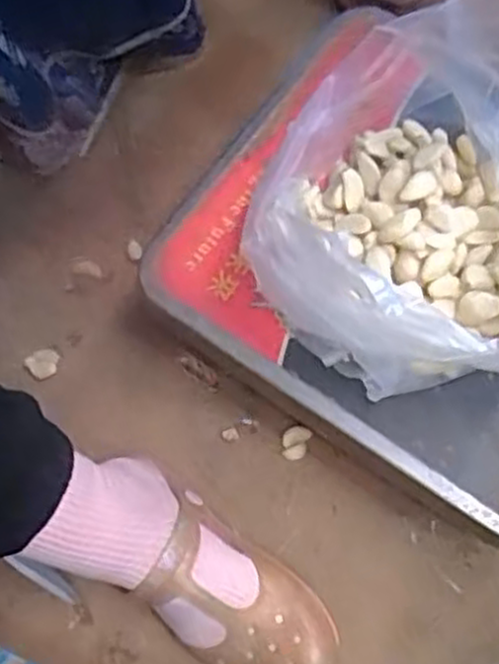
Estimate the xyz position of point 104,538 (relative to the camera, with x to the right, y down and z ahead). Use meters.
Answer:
(-0.088, 0.126, 0.449)

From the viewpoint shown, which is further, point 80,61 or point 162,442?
point 80,61

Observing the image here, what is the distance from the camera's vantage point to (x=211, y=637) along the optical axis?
482mm

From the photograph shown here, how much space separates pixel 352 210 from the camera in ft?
1.747

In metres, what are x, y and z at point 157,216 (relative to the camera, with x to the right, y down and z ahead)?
(-0.077, -0.094, 0.669)

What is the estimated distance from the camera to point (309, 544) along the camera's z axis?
55.5 cm

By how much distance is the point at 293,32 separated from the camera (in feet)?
2.419

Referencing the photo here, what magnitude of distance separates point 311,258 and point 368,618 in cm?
27.1

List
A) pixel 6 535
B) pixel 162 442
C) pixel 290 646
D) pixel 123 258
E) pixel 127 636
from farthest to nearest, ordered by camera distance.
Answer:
pixel 123 258
pixel 162 442
pixel 127 636
pixel 290 646
pixel 6 535

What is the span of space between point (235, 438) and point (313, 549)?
0.344 feet

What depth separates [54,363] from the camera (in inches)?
23.93

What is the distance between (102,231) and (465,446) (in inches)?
13.98

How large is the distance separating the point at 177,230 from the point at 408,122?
183mm

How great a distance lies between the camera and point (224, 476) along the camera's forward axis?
1.882 ft

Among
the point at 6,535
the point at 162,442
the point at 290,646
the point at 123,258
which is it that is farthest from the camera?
the point at 123,258

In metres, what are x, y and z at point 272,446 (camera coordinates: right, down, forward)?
(0.018, 0.090, 0.584)

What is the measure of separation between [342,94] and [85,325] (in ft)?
0.874

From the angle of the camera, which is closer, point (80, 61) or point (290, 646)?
point (290, 646)

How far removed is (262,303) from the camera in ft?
1.734

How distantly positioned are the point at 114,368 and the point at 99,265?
0.092m

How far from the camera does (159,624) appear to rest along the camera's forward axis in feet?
1.744

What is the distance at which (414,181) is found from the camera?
515 millimetres
